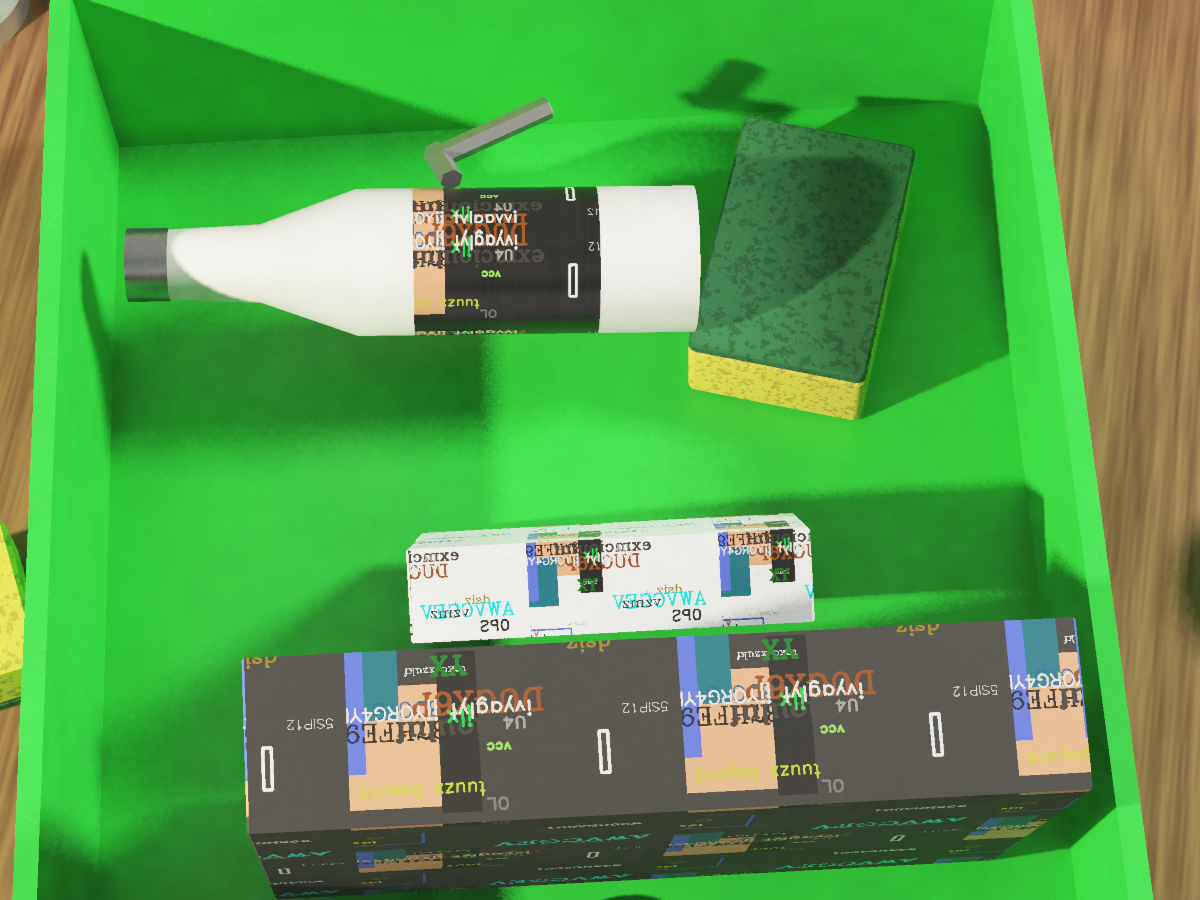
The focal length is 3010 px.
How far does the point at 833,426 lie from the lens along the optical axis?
4.158 feet

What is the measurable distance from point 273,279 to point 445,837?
0.287 m

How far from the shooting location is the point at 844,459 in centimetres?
126.0

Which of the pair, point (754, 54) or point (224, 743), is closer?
point (224, 743)

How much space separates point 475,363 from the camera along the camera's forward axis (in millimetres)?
1285

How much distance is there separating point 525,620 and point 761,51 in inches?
11.75

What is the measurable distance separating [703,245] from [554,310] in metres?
0.119

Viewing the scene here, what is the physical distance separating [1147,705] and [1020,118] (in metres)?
0.242

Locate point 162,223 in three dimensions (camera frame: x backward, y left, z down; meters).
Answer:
(-1.321, 0.192, -0.099)

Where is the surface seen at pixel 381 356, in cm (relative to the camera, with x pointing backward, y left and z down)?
(-128.8, 9.4, -4.0)

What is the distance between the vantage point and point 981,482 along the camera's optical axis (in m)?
1.254

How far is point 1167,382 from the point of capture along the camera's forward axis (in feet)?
4.186

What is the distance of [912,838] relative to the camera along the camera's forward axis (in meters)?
1.099

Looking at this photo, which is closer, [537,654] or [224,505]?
[537,654]

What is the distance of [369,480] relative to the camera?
126.2 cm

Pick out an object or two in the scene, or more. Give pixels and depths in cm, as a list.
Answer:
- box (610,578): 114.1 cm

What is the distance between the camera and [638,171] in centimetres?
132.6
